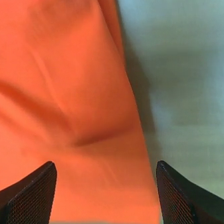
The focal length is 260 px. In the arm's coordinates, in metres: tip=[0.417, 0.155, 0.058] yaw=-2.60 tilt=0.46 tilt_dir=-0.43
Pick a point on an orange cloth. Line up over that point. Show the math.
Orange cloth: at (20, 90)
Spot straight below the gripper: (119, 137)
Error right in the image ≈ -0.070 m
Error up in the image ≈ 0.028 m
Image right, in the arm's axes = (cos(yaw), sin(yaw)) = (cos(-2.60), sin(-2.60)) = (-0.857, -0.516)
Image up, in the arm's axes = (-sin(yaw), cos(yaw)) = (0.516, -0.857)
Move = error right × image right + error up × image up = -0.070 × (-0.857, -0.516) + 0.028 × (0.516, -0.857) = (0.074, 0.012) m
New position = tip + move = (0.417, 0.155) + (0.074, 0.012) = (0.491, 0.167) m
Distance to move = √(0.074² + 0.012²) = 0.075 m
Lined up to begin with (within 0.02 m)? 0.075 ≥ 0.02, so no
